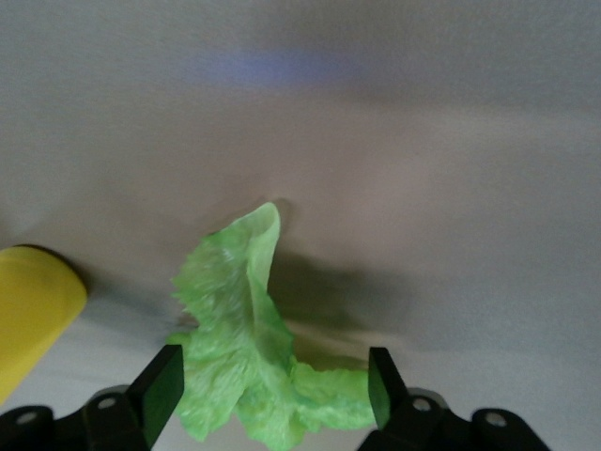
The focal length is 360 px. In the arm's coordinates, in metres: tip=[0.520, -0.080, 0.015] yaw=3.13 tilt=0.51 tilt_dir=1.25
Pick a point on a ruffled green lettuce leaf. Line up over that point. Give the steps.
Ruffled green lettuce leaf: pixel (244, 357)
Where the gripper would land: (278, 359)
Error right in the image ≈ -0.018 m
Error up in the image ≈ -0.008 m
Image right, in the arm's axes = (cos(yaw), sin(yaw)) = (cos(3.13), sin(3.13)) = (-1.000, 0.012)
Image up, in the arm's axes = (-sin(yaw), cos(yaw)) = (-0.012, -1.000)
Move = error right · image right + error up · image up = -0.018 · (-1.000, 0.012) + (-0.008) · (-0.012, -1.000) = (0.018, 0.008) m
Target = tip + move = (0.520, -0.080) + (0.018, 0.008) = (0.538, -0.072) m
Length of the move = √(0.018² + 0.008²) = 0.01970 m
Lined up before moving (within 0.02 m)? 0.01970 < 0.02, so yes
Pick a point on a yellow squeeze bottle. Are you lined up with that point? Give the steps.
Yellow squeeze bottle: pixel (27, 309)
Where the gripper would land: (278, 359)
Error right in the image ≈ -0.109 m
Error up in the image ≈ 0.024 m
Image right, in the arm's axes = (cos(yaw), sin(yaw)) = (cos(3.13), sin(3.13)) = (-1.000, 0.012)
Image up, in the arm's axes = (-sin(yaw), cos(yaw)) = (-0.012, -1.000)
Move = error right · image right + error up · image up = -0.109 · (-1.000, 0.012) + 0.024 · (-0.012, -1.000) = (0.109, -0.025) m
Target = tip + move = (0.520, -0.080) + (0.109, -0.025) = (0.629, -0.105) m
Length of the move = √(0.109² + (-0.025)²) = 0.112 m
Lined up (within 0.02 m)? 0.112 ≥ 0.02, so no
